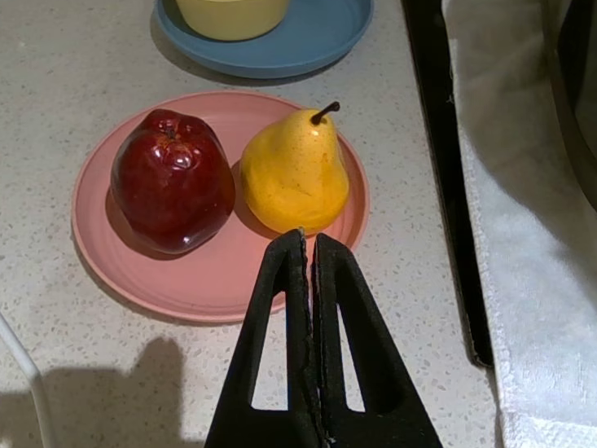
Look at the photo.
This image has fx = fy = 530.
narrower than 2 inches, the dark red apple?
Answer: No.
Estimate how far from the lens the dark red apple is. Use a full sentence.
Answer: The picture puts the dark red apple at a depth of 11 inches.
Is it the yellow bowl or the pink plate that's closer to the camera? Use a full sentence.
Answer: From the camera's viewpoint, the closer of the yellow bowl and the pink plate is the pink plate.
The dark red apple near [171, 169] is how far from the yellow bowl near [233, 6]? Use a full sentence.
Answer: As the crow flies, the yellow bowl near [233, 6] to the dark red apple near [171, 169] is 9 inches.
